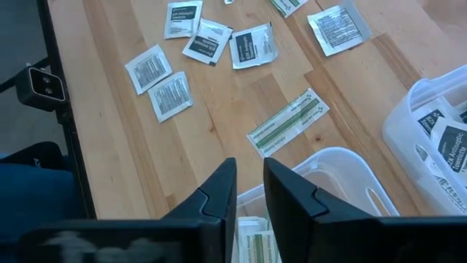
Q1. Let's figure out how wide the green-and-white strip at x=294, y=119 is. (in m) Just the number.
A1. 0.033

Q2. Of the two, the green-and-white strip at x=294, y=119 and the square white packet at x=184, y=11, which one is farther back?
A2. square white packet

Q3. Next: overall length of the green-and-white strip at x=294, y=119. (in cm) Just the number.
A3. 9.0

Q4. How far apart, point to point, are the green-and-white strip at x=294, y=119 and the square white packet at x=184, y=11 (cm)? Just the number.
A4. 21.5

